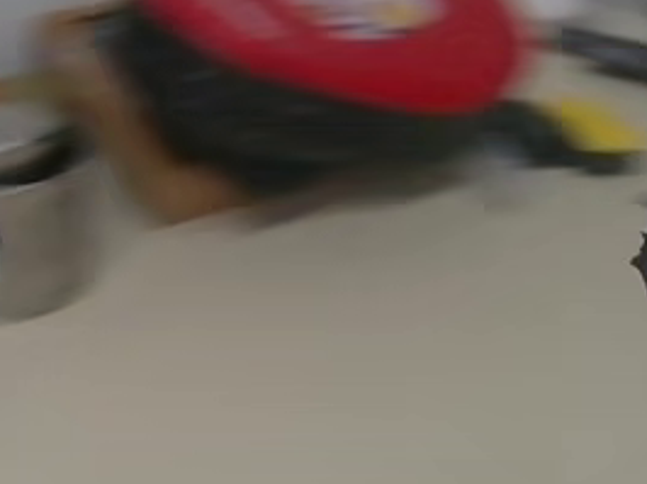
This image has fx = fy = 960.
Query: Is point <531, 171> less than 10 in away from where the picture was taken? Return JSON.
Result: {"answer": false}
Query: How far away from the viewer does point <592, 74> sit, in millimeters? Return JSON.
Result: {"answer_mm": 759}
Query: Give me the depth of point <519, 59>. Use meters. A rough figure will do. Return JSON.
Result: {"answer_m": 0.54}
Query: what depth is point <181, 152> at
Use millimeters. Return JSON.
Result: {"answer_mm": 513}
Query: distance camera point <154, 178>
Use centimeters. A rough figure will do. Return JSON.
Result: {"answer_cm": 52}
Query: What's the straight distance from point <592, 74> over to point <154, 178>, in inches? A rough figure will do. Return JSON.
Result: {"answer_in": 16}
